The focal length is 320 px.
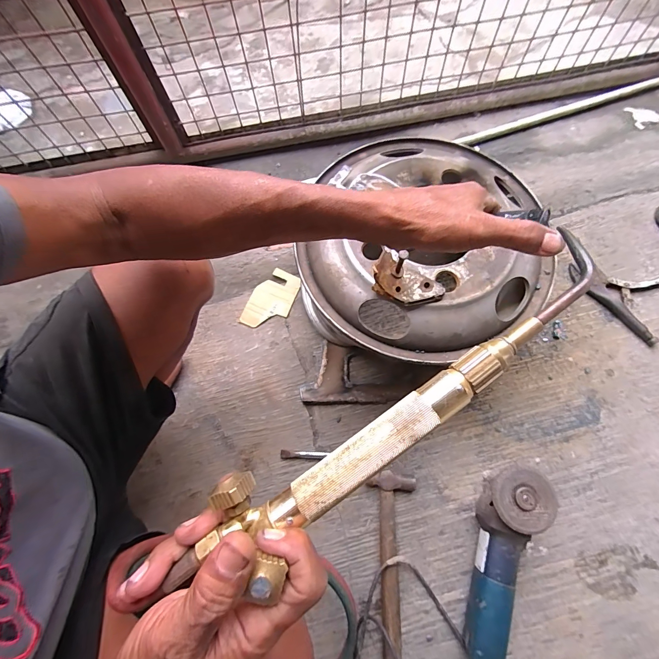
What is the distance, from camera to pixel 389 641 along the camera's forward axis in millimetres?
479

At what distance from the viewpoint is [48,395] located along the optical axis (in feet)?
1.21

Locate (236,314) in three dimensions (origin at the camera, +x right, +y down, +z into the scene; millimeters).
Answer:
(-208, -33, 721)

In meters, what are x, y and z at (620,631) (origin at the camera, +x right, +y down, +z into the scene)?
(0.457, 0.475, 0.509)

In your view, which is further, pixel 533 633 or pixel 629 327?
pixel 629 327

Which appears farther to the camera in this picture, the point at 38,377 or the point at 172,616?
the point at 38,377

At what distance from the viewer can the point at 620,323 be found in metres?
0.68

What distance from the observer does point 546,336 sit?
0.68m

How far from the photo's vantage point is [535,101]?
0.90m

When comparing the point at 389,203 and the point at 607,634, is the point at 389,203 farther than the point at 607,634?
No

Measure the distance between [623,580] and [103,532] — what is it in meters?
0.78

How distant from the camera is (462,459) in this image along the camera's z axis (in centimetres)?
60.3

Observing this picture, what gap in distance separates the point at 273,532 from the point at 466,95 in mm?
1065

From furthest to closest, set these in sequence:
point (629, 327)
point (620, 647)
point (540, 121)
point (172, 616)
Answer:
point (540, 121) > point (629, 327) > point (620, 647) > point (172, 616)

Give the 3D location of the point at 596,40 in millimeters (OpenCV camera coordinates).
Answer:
(660, -714, 800)

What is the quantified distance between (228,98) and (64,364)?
3.116 ft

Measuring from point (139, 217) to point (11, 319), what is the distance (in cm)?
75.1

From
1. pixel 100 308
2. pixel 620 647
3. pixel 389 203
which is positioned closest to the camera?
pixel 389 203

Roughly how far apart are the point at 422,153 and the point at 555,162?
471 mm

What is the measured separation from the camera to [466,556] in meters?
0.55

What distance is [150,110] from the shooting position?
0.72 metres

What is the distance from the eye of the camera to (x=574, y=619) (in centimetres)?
51.5

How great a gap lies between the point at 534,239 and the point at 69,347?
47.3 cm
